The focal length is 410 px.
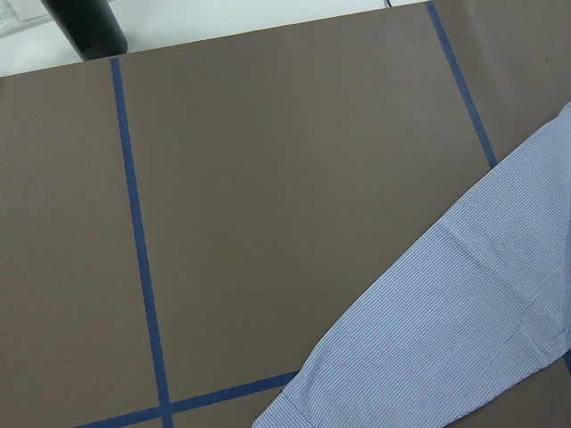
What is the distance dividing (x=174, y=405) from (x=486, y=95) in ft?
1.591

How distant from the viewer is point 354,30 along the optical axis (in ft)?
1.688

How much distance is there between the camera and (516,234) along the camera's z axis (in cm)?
44.8

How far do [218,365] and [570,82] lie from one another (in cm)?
52.7

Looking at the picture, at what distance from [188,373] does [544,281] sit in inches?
14.85

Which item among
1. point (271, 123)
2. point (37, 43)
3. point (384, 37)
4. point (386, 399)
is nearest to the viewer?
point (386, 399)

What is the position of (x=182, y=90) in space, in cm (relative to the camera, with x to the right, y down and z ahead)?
(-12.1, -14.7, 48.5)

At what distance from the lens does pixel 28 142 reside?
0.461 metres

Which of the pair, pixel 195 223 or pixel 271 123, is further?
pixel 271 123

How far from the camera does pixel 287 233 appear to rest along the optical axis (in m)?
0.442

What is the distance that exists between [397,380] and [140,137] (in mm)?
374

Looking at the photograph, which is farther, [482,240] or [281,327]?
[482,240]

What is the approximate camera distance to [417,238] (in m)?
0.446

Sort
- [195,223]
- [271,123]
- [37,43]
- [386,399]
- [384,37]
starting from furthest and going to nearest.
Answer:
[37,43] > [384,37] > [271,123] > [195,223] > [386,399]

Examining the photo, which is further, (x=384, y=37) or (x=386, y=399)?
(x=384, y=37)

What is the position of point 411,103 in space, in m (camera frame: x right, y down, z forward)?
(0.148, -0.133, 0.490)

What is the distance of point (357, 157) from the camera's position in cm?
46.8

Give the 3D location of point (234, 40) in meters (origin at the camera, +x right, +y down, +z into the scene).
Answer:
(-0.063, -0.214, 0.505)

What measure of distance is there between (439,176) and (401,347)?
19.2cm

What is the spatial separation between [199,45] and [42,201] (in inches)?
10.01

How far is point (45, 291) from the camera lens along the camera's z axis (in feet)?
1.371

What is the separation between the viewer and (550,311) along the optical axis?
42.7 cm

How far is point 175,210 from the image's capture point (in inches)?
17.52
